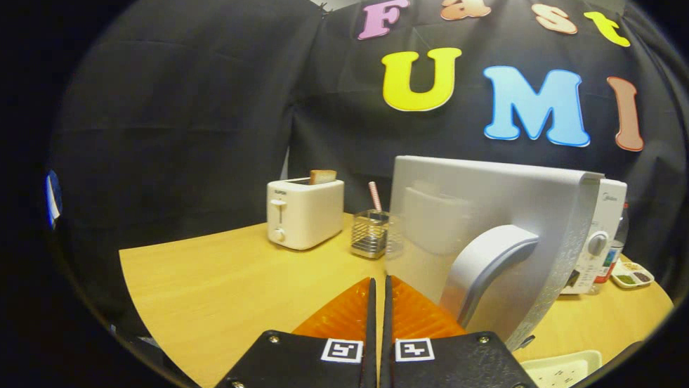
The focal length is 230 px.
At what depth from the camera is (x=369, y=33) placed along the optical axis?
2.602 feet

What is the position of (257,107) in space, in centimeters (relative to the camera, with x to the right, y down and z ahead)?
(-37.6, -39.9, 84.9)

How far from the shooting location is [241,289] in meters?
0.347

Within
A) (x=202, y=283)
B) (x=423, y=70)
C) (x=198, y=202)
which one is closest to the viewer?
(x=202, y=283)

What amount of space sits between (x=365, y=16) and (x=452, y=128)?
2.725 feet

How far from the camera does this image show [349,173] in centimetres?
87.8

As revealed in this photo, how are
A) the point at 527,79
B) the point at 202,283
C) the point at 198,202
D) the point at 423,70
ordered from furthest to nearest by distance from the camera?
the point at 198,202
the point at 423,70
the point at 527,79
the point at 202,283

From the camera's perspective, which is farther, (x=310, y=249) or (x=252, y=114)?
(x=252, y=114)

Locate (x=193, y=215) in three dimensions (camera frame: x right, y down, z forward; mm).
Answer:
(-587, 96, 743)

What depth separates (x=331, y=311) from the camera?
101 mm

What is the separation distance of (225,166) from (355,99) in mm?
586

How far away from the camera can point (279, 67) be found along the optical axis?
85.6 centimetres

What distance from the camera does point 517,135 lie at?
506mm

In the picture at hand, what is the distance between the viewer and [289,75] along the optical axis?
90.5 cm

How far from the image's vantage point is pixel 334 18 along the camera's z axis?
2.936 ft

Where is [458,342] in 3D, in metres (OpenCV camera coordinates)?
(0.039, 0.064, 0.060)

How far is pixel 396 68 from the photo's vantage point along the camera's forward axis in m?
0.727

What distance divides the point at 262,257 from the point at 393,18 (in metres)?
1.149

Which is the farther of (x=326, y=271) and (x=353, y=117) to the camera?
(x=353, y=117)

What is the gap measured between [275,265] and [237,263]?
0.091m

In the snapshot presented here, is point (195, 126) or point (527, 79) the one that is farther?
point (195, 126)

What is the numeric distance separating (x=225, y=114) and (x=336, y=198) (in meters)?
0.593

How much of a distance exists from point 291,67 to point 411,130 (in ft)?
2.200
